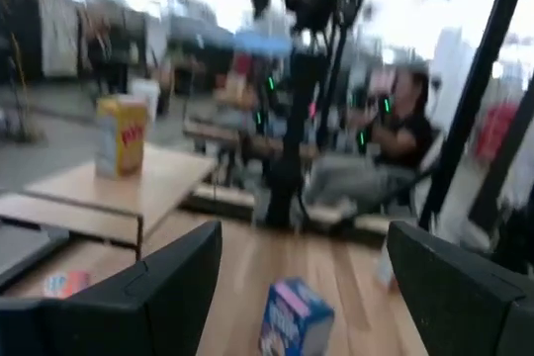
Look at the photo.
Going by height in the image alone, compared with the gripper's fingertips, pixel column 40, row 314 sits lower.
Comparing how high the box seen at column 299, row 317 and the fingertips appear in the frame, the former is lower.
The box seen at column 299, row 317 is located 264 mm from the end effector's fingertips.
